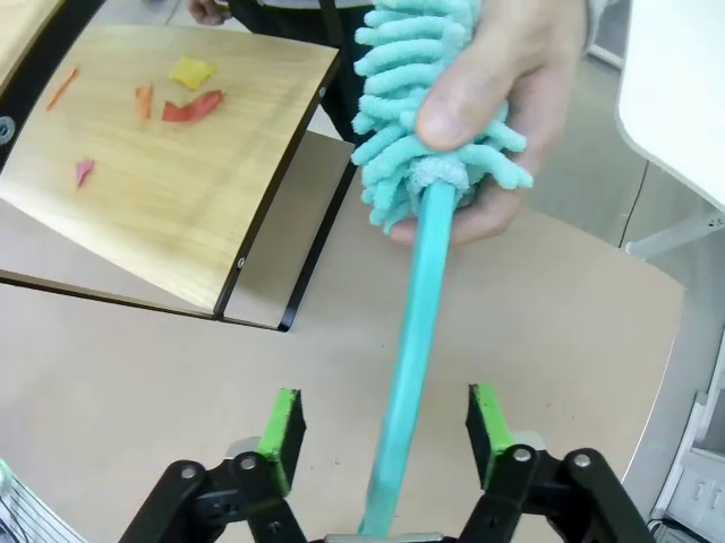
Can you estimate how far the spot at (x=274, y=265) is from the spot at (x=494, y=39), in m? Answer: Roughly 0.324 meters.
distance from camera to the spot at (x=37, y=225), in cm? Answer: Its depth is about 51.7 centimeters.
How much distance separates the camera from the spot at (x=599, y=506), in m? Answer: Roughly 0.073 meters from the viewpoint.
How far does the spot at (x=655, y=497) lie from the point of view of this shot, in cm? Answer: The spot at (x=655, y=497) sits about 94.0 centimeters away.
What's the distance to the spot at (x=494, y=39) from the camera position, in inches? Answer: It's 4.9 inches away.
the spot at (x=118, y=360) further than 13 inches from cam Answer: yes
